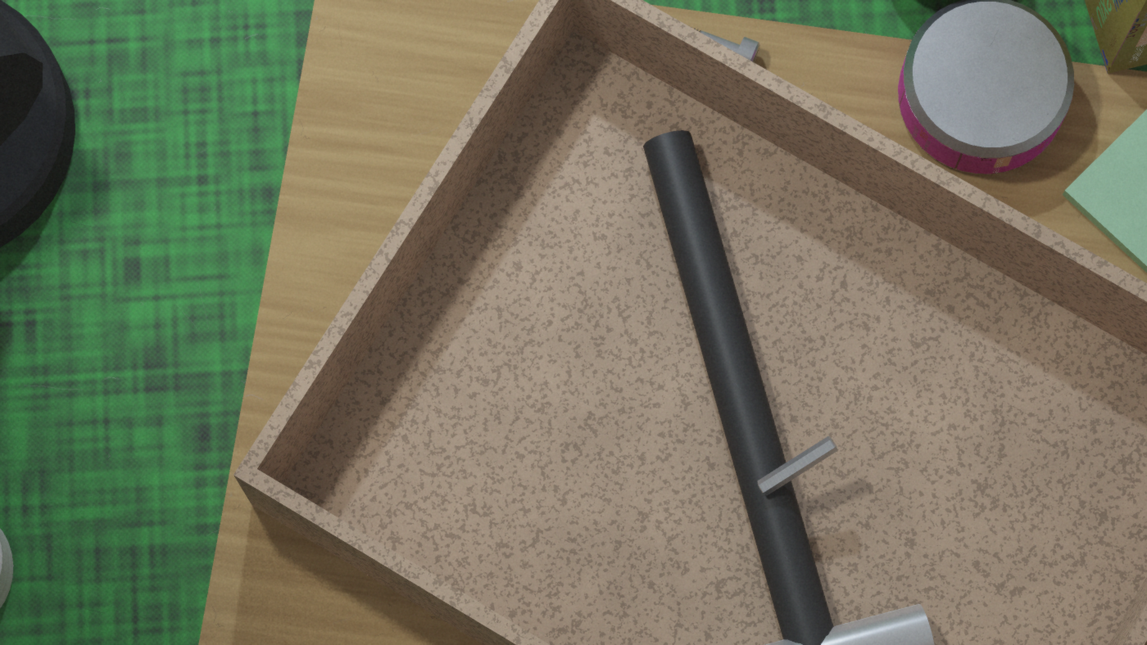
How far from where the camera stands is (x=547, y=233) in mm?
1419

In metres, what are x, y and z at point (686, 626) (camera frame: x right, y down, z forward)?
(0.055, 0.147, 1.369)

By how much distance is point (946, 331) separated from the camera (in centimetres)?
140.6

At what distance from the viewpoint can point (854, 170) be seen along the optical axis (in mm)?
1399

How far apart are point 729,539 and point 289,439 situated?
8.64 inches

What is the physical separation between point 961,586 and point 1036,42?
273mm

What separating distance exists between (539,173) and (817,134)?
144 mm

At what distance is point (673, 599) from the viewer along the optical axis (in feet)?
4.50

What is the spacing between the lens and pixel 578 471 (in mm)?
1388

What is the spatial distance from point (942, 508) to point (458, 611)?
25.0 cm

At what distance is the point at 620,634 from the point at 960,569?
168 millimetres

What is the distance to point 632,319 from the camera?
1.41 meters

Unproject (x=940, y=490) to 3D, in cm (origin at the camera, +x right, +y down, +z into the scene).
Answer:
(18.0, 8.2, 138.5)

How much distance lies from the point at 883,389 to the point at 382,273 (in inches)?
10.11

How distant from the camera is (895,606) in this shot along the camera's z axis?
1.37m

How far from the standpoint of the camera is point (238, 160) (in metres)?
1.43

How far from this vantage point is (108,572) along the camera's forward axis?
1381 mm

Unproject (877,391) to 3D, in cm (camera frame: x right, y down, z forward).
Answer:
(15.0, 3.4, 139.8)
